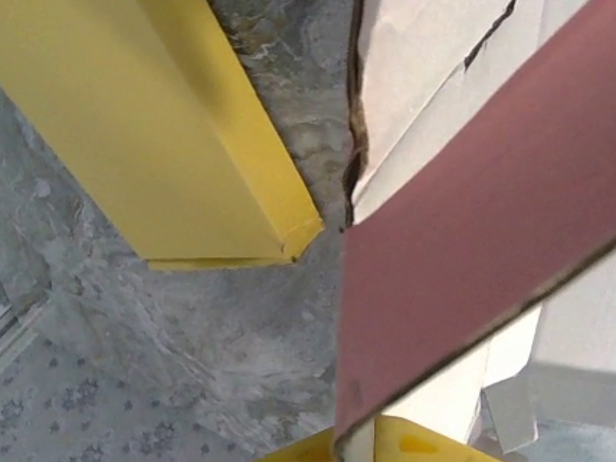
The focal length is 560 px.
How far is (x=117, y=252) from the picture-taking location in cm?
48.3

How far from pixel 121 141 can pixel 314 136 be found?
104mm

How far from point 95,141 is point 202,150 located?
74 millimetres

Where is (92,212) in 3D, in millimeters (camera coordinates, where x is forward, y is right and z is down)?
(455, -167, -15)

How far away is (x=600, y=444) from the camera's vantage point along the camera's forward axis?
14.11 inches

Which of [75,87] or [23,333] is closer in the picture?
[75,87]

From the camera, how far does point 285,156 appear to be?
0.302 metres

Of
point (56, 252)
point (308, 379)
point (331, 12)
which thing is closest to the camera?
point (331, 12)

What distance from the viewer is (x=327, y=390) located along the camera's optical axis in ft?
1.592

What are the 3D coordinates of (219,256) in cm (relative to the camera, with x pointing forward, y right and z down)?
(34.7, -5.3, 1.6)

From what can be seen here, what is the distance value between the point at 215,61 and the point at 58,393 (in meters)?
0.627

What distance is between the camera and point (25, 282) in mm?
632

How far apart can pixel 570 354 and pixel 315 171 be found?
0.526 feet

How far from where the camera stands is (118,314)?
0.577 metres

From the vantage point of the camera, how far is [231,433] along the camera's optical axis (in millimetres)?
678

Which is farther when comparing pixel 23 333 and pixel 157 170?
pixel 23 333

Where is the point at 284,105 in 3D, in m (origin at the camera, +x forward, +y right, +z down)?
(0.287, -0.011, -0.063)

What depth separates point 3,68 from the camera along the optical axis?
0.312 metres

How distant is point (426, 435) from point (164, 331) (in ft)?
1.642

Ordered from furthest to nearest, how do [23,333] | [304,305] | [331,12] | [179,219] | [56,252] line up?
[23,333] → [56,252] → [304,305] → [179,219] → [331,12]

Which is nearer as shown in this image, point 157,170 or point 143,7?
point 143,7

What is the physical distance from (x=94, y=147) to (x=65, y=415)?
1.738ft

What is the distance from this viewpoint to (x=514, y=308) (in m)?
0.051
